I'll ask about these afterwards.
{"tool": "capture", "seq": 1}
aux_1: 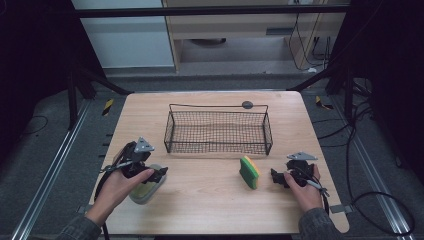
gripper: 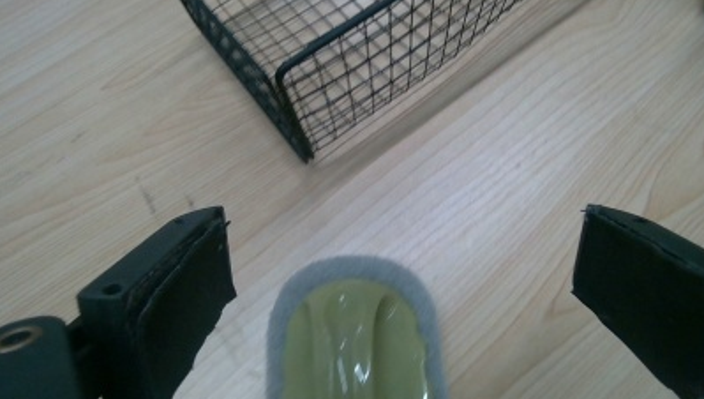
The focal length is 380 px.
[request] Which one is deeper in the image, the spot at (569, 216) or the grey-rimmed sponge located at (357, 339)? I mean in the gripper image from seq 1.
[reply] My answer is the spot at (569, 216).
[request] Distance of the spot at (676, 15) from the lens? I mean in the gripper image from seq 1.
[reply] Somewhere near 24.6 centimeters.
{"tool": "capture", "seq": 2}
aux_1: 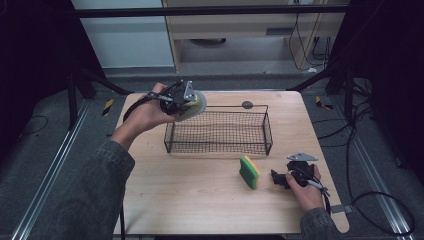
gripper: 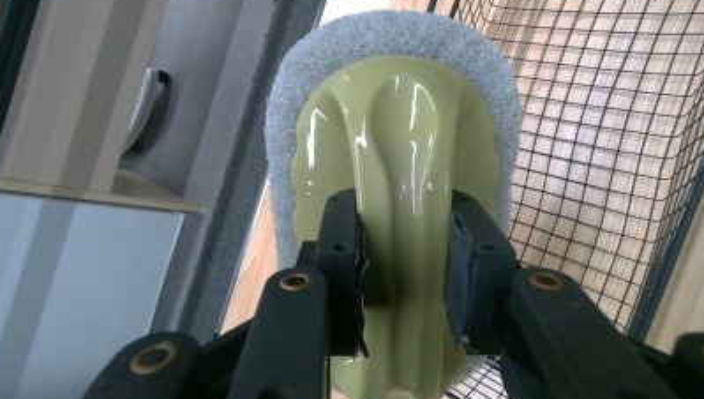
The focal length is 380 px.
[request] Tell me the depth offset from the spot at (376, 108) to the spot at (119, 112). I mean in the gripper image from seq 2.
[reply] 102.2 centimeters more distance.
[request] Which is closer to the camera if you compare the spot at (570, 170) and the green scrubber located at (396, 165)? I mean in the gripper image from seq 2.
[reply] Should be the green scrubber located at (396, 165).
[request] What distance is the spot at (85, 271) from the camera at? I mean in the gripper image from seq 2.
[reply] Somewhere near 111.9 centimeters.
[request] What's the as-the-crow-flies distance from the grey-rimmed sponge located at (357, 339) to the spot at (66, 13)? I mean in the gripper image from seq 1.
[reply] ~33.9 centimeters
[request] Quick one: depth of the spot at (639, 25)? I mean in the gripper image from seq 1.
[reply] That's 24.6 centimeters.
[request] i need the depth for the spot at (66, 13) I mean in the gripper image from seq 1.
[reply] Around 30.3 centimeters.
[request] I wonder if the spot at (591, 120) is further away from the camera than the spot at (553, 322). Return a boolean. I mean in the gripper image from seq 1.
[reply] True
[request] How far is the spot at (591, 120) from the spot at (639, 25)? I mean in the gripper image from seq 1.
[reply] About 8.4 centimeters.
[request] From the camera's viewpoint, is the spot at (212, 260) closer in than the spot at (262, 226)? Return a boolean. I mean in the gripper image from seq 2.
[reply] False
